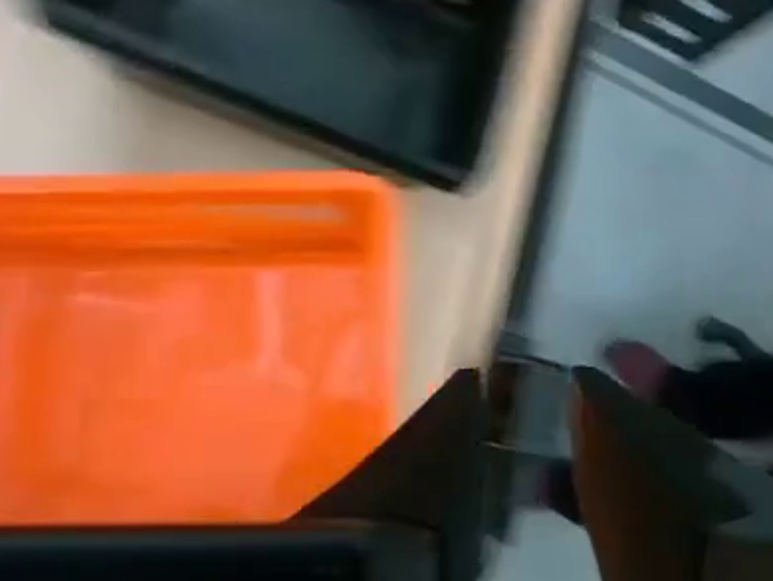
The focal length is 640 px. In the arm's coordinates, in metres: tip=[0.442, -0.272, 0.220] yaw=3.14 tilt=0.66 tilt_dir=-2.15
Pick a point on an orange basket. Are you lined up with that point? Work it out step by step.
Orange basket: pixel (113, 342)
Going straight down, the gripper lands at: (326, 405)
Gap right in the picture ≈ -0.083 m
Gap up in the picture ≈ 0.024 m
Picture right, in the arm's axes = (cos(yaw), sin(yaw)) = (cos(3.14), sin(3.14)) = (-1.000, 0.002)
Picture up, in the arm's axes = (-sin(yaw), cos(yaw)) = (-0.002, -1.000)
Move = gap right × picture right + gap up × picture up = -0.083 × (-1.000, 0.002) + 0.024 × (-0.002, -1.000) = (0.083, -0.024) m
New position = tip + move = (0.442, -0.272) + (0.083, -0.024) = (0.525, -0.296) m
Length of the move = √(0.083² + (-0.024)²) = 0.086 m
Lined up (within 0.02 m)? 0.086 ≥ 0.02, so no
